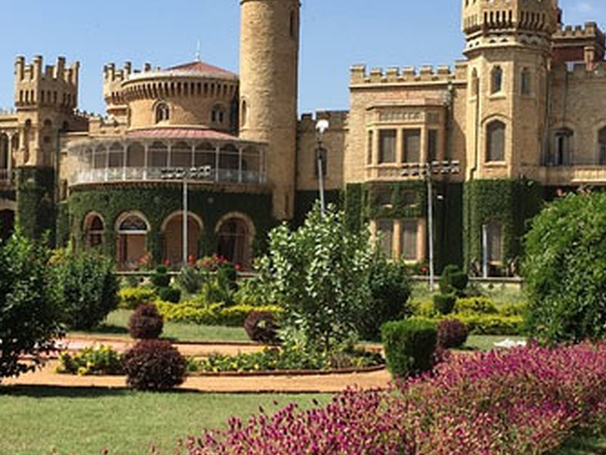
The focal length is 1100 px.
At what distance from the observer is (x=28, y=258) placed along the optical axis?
53.5ft

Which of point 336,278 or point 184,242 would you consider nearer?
point 336,278

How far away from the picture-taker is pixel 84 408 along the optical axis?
13.9 meters

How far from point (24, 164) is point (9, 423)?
48704mm

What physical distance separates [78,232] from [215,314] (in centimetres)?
2389

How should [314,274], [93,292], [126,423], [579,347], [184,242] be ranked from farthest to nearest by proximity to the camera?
1. [184,242]
2. [93,292]
3. [314,274]
4. [579,347]
5. [126,423]

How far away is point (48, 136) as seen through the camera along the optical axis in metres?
59.6

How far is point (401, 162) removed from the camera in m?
48.0

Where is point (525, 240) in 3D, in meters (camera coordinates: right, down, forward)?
(3.97, 0.23, 19.56)

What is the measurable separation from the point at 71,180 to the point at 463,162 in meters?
20.0

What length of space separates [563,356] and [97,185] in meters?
40.0

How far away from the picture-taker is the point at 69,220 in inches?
2118

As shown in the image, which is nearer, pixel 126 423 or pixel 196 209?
pixel 126 423

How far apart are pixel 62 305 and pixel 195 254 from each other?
34.6 metres

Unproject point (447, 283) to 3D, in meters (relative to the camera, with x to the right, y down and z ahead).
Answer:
(4.62, 1.81, 35.09)

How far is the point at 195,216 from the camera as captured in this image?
50289 mm

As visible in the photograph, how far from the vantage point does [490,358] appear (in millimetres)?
13348

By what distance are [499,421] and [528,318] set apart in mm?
7539

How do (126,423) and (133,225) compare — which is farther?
(133,225)

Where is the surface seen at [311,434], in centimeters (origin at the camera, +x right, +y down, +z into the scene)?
(6, 149, 786)

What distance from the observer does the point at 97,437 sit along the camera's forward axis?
1145 cm

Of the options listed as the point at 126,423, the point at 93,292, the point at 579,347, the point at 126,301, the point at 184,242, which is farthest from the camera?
the point at 184,242

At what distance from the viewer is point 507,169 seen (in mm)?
44939
